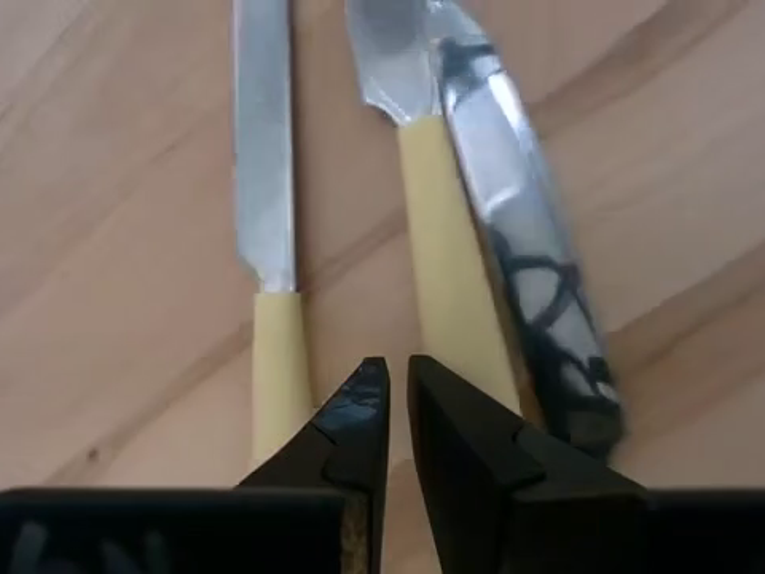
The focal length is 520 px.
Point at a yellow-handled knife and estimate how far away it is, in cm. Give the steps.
Position in the image: (265, 185)
Endpoints: (238, 233), (294, 230)
Apparent size = √((294 - 238)² + (233 - 230)²) = 56 px
Physical size ≈ 1.4 cm
Depth = focal length · physical size / apparent size = 520 · 1.4 / 56 = 13.0 cm
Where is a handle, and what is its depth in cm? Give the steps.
Position in the image: (462, 335)
Endpoints: (414, 280), (484, 261)
Apparent size = √((484 - 414)² + (280 - 261)²) = 73 px
Physical size ≈ 1.5 cm
Depth = focal length · physical size / apparent size = 520 · 1.5 / 73 = 10.7 cm
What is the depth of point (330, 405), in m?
0.078
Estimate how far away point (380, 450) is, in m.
0.070
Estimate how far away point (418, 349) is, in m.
0.117
